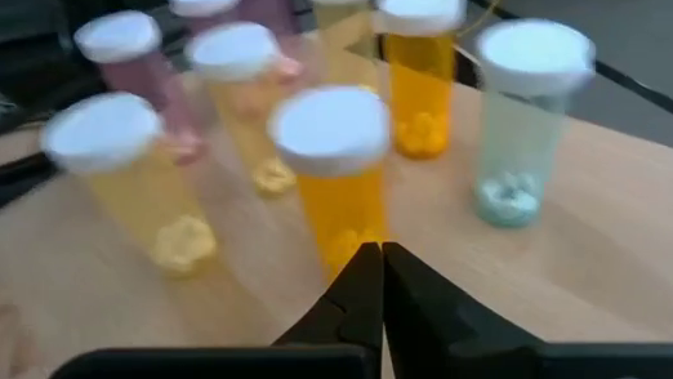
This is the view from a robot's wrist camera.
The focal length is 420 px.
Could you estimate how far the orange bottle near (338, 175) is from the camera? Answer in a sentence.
From where the picture was taken, the orange bottle near (338, 175) is about 9.3 centimetres away.

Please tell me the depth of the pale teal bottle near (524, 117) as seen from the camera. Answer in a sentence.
The camera is separated from the pale teal bottle near (524, 117) by 10.9 centimetres.

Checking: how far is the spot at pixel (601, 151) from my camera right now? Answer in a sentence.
The spot at pixel (601, 151) lies at roughly 15.5 centimetres from the camera.

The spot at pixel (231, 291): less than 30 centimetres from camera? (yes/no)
Yes.

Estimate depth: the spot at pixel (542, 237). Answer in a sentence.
From where the picture was taken, the spot at pixel (542, 237) is about 13.4 centimetres away.

